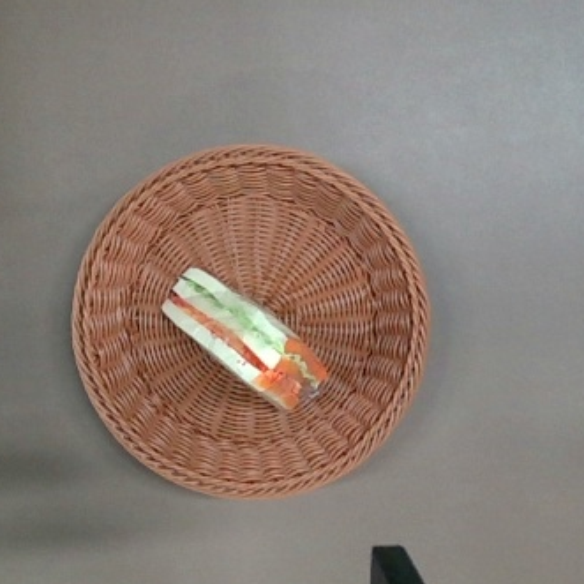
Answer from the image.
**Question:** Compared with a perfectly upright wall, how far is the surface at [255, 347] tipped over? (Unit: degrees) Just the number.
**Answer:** 43

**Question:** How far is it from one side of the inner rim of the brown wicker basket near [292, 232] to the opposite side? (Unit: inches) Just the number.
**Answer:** 10.8

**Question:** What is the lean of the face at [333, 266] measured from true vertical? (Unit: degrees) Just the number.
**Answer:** 89

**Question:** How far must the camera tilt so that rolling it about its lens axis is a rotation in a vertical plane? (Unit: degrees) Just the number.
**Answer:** 85

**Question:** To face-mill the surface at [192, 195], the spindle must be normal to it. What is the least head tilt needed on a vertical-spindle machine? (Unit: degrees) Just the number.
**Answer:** 54

